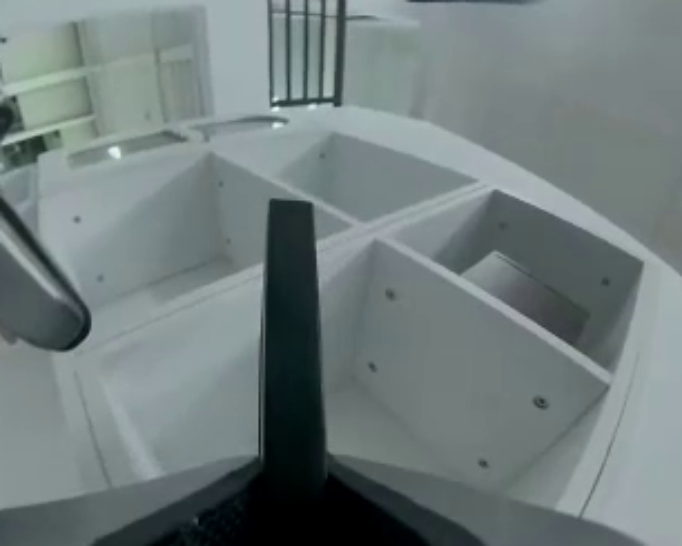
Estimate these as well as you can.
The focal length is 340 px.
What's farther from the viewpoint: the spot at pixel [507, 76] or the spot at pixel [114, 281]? The spot at pixel [507, 76] is more distant.
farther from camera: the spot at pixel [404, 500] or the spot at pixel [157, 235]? the spot at pixel [157, 235]
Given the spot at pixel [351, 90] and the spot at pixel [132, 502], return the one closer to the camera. The spot at pixel [132, 502] is closest.
